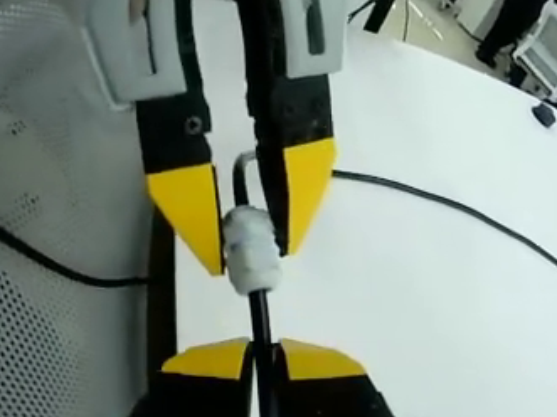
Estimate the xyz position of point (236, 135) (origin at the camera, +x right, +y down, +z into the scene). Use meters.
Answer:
(-0.038, -0.066, 0.314)

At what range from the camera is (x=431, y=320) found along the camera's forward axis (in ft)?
0.893

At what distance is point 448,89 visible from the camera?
1.703 ft

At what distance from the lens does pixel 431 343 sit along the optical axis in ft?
0.851

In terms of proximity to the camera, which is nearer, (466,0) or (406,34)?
(406,34)

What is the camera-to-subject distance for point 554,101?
1836 millimetres

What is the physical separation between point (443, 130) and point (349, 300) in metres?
0.300

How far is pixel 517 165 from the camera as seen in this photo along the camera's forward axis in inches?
18.56

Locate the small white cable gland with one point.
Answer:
[249, 251]

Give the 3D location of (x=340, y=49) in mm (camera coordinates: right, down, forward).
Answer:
(21, -53, 109)

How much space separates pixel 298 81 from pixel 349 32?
0.476m

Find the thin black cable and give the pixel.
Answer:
(265, 335)

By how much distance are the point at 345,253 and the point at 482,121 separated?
0.396 meters

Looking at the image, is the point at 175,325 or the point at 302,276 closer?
the point at 175,325

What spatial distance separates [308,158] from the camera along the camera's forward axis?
0.117m

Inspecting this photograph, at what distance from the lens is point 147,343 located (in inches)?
8.42

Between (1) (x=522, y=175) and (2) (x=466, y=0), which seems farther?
(2) (x=466, y=0)

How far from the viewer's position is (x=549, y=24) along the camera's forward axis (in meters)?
1.660

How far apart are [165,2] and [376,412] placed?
4.55 inches
